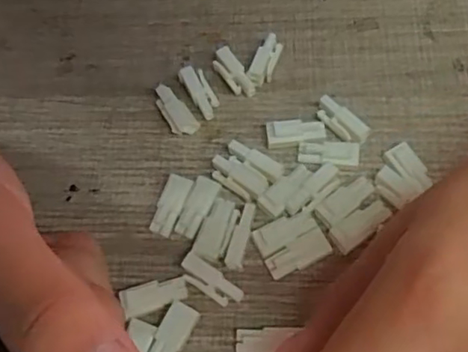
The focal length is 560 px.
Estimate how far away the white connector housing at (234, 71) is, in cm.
25.8
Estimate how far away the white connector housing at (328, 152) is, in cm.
23.4
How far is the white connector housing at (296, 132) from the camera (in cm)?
24.2
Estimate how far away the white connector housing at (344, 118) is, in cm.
24.1
